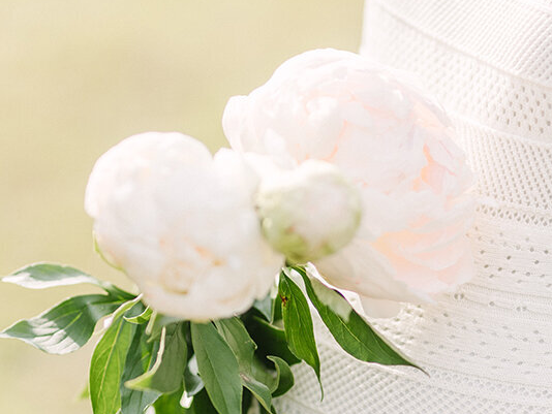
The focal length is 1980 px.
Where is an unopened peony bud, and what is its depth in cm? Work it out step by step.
Location: (307, 211)
Edges: (256, 211), (361, 211)
Size in the image = 361 - 256 = 105 px
Physical size ≈ 4.7 cm
Depth = focal length * physical size / size in the image = 1980 * 4.7 / 105 = 88.6 cm
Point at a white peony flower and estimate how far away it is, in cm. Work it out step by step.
Location: (375, 163)
Edges: (288, 59), (455, 287)
Size in the image = sqrt((455 - 288)^2 + (287 - 59)^2) = 283 px
Physical size ≈ 14.0 cm
Depth = focal length * physical size / size in the image = 1980 * 14.0 / 283 = 98.0 cm
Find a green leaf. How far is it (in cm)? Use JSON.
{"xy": [110, 372], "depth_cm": 101.1}
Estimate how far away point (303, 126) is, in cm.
97.6
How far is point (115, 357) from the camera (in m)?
1.01
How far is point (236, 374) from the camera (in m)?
1.01
